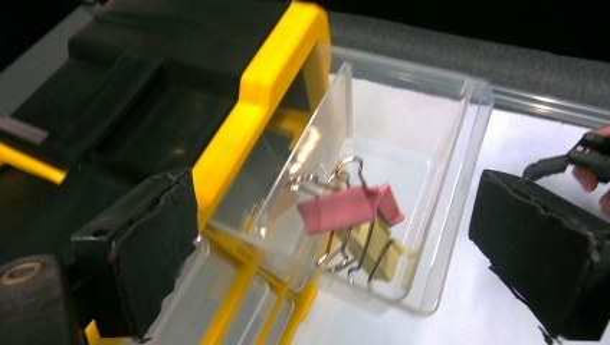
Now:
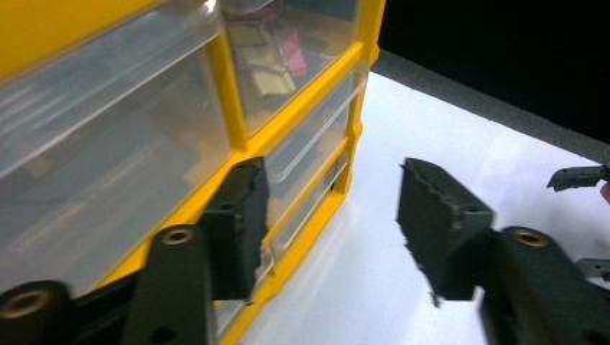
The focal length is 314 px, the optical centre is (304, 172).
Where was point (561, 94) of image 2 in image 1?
[558, 22]
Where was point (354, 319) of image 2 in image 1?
[374, 323]
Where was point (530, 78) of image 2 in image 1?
[522, 13]
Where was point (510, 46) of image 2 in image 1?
out of view
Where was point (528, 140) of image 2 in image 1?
[511, 116]
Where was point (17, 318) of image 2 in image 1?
on the gripper
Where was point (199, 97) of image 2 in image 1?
[205, 264]
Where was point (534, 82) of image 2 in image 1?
[527, 17]
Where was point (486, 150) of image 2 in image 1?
hidden
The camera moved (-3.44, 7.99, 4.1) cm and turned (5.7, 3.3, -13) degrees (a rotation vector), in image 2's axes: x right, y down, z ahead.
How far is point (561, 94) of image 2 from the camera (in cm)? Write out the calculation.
In image 1: (558, 22)
Lens distortion: small
Without the rotation = (558, 22) rotated by (-5.7, -3.3, 13) degrees = (544, 118)
Shift in y = 118 − 94 = 24 px
Pixels from centre = 118 − 172 = -54 px
Depth = (focal length × move down − pixels from centre × move ahead) / shift = (314 × 7.99 − (-54) × 4.1) / 24 = (2508.86 − (-221.4)) / 24 = 2730.26 / 24 = 113.8 cm
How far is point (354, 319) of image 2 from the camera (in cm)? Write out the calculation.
In image 1: (374, 323)
Lens distortion: small
Without the rotation = (374, 323) rotated by (-5.7, -3.3, 13) degrees = (318, 373)
Shift in y = 373 − 319 = 54 px
Pixels from centre = 373 − 172 = 201 px
Depth = (focal length × move down − pixels from centre × move ahead) / shift = (314 × 7.99 − 201 × 4.1) / 54 = (2508.86 − 824.1) / 54 = 1684.76 / 54 = 31.2 cm
